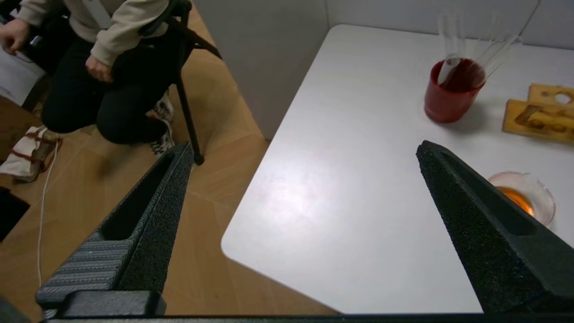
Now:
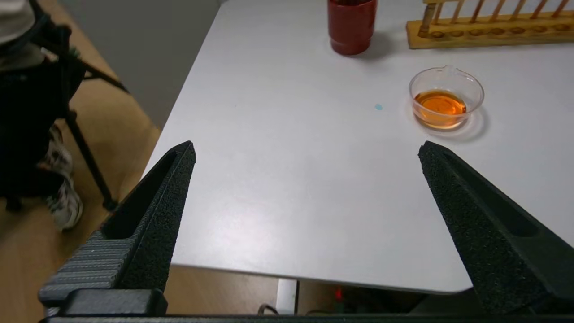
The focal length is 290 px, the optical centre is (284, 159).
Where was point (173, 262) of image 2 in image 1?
[260, 271]
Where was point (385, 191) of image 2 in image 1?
[432, 270]
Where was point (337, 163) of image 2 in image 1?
[399, 231]
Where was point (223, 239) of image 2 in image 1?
[298, 266]
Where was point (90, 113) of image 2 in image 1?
[193, 70]
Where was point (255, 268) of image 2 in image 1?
[316, 296]
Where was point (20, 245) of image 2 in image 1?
[131, 172]
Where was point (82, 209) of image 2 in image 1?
hidden
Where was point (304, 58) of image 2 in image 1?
[395, 114]
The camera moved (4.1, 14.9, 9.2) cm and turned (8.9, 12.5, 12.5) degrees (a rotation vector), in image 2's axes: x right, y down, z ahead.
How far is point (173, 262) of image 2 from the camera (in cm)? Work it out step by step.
In image 1: (260, 271)
Lens distortion: small
With the camera's turn undone = (260, 271) rotated by (-8.9, -12.5, -12.5) degrees = (223, 342)
Parallax in y = 342 − 262 = 80 px
Pixels from centre = 342 − 159 = 183 px
Depth = (focal length × move down − pixels from centre × move ahead) ÷ parallax = (290 × 14.9 − 183 × 9.2) ÷ 80 = (4321 − 1683.6) ÷ 80 = 2637.4 ÷ 80 = 33.0 cm
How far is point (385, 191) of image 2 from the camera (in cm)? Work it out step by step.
In image 1: (432, 270)
Lens distortion: small
With the camera's turn undone = (432, 270) rotated by (-8.9, -12.5, -12.5) degrees = (390, 284)
Parallax in y = 284 − 191 = 93 px
Pixels from centre = 284 − 159 = 125 px
Depth = (focal length × move down − pixels from centre × move ahead) ÷ parallax = (290 × 14.9 − 125 × 9.2) ÷ 93 = (4321 − 1150) ÷ 93 = 3171 ÷ 93 = 34.1 cm
